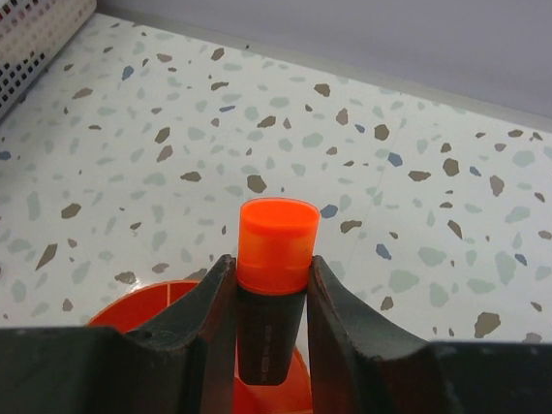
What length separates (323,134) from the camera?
370mm

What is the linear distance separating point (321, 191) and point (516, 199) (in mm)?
168

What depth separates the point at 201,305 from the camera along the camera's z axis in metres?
0.094

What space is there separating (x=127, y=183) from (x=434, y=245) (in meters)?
0.280

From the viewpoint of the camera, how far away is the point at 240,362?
0.144 meters

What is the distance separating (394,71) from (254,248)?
0.346m

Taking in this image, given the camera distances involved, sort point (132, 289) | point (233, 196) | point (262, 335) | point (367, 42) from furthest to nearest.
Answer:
1. point (367, 42)
2. point (233, 196)
3. point (132, 289)
4. point (262, 335)

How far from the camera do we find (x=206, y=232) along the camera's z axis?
1.086 feet

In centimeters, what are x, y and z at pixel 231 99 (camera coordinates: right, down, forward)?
(-4.6, -11.1, 39.8)

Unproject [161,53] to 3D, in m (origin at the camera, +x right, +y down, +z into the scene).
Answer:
(-0.130, -0.173, 0.436)

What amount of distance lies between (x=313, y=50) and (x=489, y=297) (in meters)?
0.304

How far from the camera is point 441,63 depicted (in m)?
0.385

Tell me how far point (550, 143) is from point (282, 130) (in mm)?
248

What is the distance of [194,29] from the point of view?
0.467m

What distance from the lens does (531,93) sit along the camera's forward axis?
1.208ft

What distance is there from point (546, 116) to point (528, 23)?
0.092 metres

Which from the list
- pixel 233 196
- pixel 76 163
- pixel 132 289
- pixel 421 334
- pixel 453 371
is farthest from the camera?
pixel 76 163

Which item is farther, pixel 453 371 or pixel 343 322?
pixel 343 322

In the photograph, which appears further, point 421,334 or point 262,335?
point 421,334

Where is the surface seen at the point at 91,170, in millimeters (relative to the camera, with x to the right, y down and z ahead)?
(-179, -36, 369)

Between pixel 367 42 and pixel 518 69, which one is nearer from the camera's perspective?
pixel 518 69

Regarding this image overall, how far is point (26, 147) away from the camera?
1.272 ft

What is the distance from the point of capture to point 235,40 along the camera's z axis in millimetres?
458
